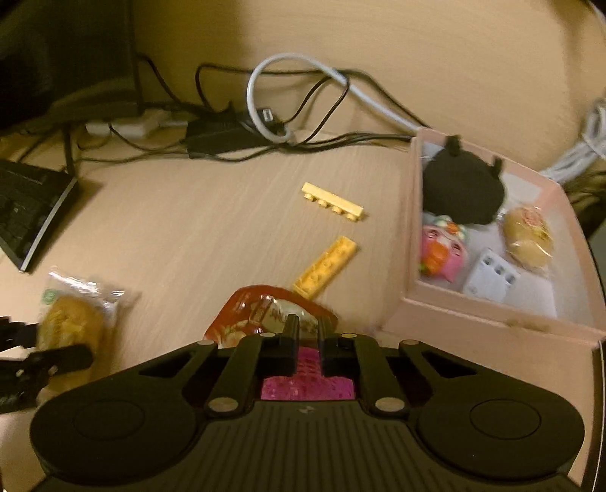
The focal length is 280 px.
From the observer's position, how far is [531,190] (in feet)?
0.814

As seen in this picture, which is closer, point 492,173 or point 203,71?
point 492,173

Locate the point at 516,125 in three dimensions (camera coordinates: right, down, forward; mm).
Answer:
(248, -153, 244)

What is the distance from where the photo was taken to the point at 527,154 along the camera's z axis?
0.864 ft

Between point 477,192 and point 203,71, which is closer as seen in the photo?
point 477,192

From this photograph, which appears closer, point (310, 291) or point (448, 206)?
point (310, 291)

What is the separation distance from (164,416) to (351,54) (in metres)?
0.340

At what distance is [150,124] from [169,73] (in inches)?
3.33

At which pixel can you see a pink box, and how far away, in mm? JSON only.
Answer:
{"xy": [492, 314], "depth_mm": 146}

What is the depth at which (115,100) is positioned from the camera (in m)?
0.214

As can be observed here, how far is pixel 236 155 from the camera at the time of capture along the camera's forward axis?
0.302m

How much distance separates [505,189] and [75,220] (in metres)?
0.444

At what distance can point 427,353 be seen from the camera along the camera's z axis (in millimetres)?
78

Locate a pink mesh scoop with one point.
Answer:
(309, 382)

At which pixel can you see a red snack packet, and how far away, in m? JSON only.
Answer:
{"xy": [265, 310], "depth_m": 0.170}

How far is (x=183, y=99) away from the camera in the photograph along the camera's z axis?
0.350 metres

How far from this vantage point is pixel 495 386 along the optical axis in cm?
5.5

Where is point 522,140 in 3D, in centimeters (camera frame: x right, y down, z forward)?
(26.4, -13.9, 25.4)

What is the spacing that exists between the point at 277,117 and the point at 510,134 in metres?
0.296

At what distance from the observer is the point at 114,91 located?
0.205m
